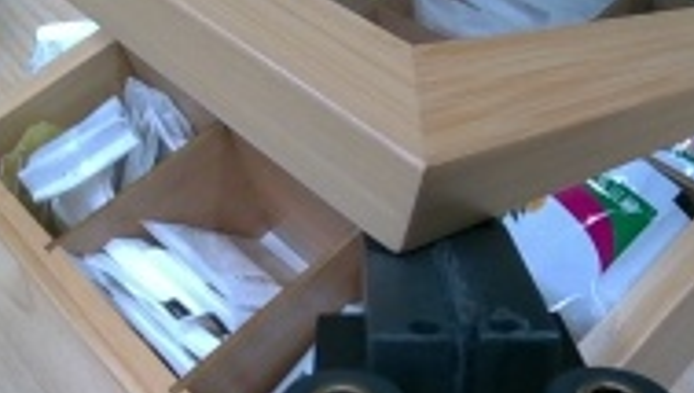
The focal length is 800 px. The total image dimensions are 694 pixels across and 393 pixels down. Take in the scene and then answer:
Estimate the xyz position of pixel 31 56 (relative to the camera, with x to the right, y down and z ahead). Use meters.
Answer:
(-0.168, -0.074, 0.428)

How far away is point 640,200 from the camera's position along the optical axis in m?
0.222

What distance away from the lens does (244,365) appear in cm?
22.3

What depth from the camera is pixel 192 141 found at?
0.872 feet

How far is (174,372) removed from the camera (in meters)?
0.221

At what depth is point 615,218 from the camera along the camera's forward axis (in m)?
0.221

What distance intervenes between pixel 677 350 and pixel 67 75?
0.757 feet

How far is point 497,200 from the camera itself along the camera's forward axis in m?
0.099

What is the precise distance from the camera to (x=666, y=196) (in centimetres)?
22.1

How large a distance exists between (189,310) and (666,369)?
14.4 cm

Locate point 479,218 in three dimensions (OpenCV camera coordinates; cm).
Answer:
(1.6, 0.3, 9.8)

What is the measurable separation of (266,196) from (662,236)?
0.135 metres

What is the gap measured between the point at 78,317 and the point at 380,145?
165 mm

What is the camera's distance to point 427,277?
0.087 m

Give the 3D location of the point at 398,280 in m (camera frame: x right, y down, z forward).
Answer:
(0.006, 0.009, 0.086)

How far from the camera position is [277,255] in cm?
29.5
